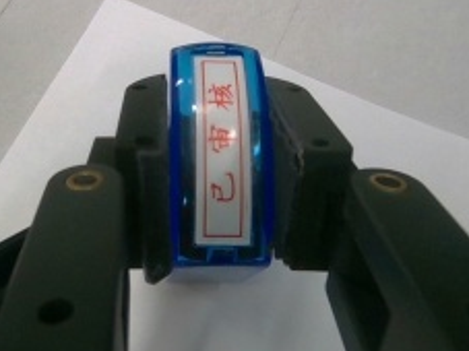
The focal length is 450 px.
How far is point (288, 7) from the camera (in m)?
0.156
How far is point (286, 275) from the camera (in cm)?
12.6
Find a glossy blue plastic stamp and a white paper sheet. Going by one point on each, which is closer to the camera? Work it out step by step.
Glossy blue plastic stamp: pixel (220, 110), depth ~ 9.5 cm
White paper sheet: pixel (234, 341), depth ~ 12.0 cm
Compare the depths: 9.5 < 12.0
Closer to the camera: glossy blue plastic stamp
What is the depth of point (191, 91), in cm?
9.7
